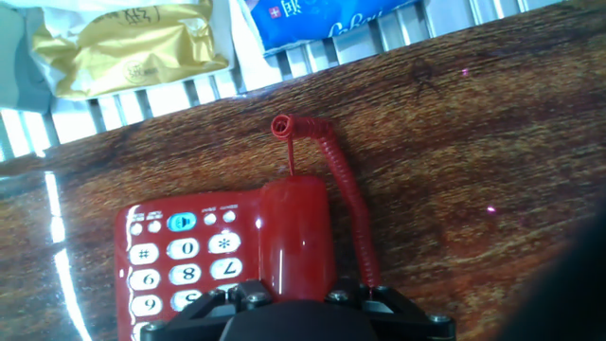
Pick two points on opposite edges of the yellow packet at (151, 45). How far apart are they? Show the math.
Real size ≈ 12.3 cm
Opposite edges: (49, 64), (212, 34)
Size in pixels = √((212 − 49)² + (64 − 34)²) = 166 px
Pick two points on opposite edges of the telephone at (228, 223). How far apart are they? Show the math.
Real size ≈ 19.3 cm
Opposite edges: (114, 248), (360, 195)
Size in pixels = √((360 − 114)² + (248 − 195)²) = 252 px
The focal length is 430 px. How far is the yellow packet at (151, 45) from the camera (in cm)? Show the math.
Depth = focal length × real size / size in pixels = 430 × 12.3 / 166 = 31.9 cm
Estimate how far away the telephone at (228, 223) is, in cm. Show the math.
Depth = focal length × real size / size in pixels = 430 × 19.3 / 252 = 32.9 cm
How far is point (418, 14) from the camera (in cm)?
34.9
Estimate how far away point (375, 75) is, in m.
0.349
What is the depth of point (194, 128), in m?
0.350
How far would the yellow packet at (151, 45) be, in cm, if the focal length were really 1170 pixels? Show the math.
Depth = focal length × real size / size in pixels = 1170 × 12.3 / 166 = 86.7 cm
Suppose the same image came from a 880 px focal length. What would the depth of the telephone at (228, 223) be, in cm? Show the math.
Depth = focal length × real size / size in pixels = 880 × 19.3 / 252 = 67.4 cm
